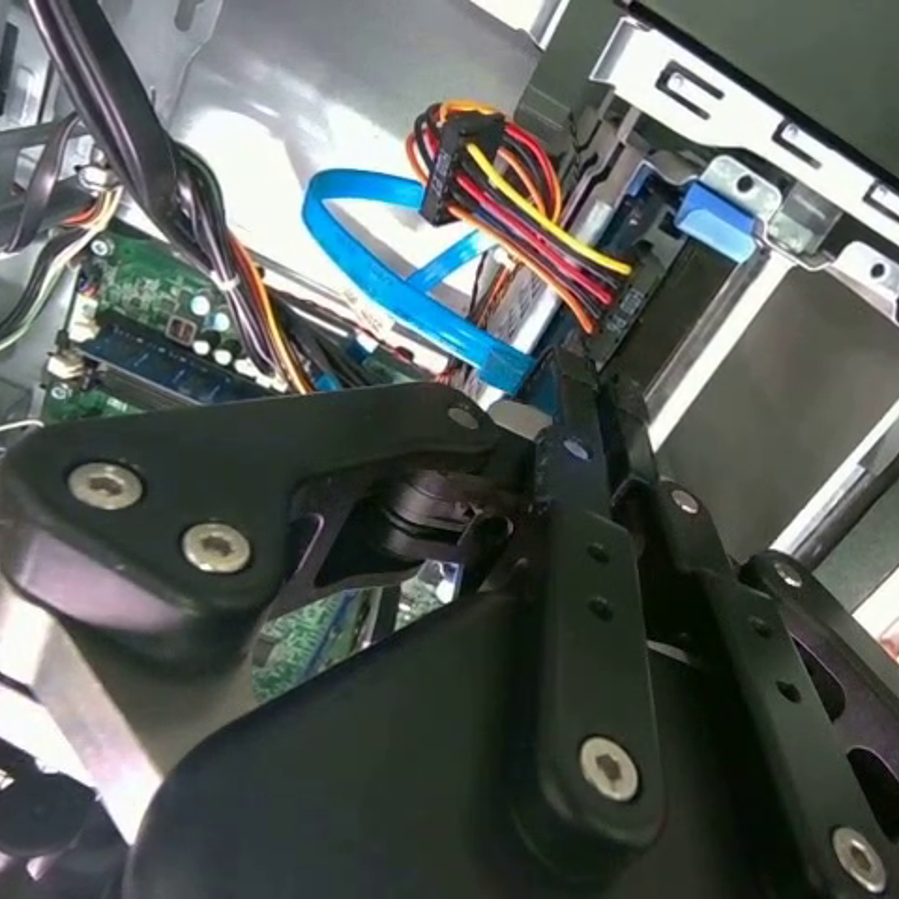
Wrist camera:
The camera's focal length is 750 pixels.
Judging by the image, how wide do you think the blue carrier is? Reply in plain English. About 1.0 cm, judging by the image.
What's the distance from my viewpoint to the blue carrier? Reply in plain English. The camera is 15.2 cm from the blue carrier.
length the blue carrier please
Reply in plain English. 1.7 cm or so.
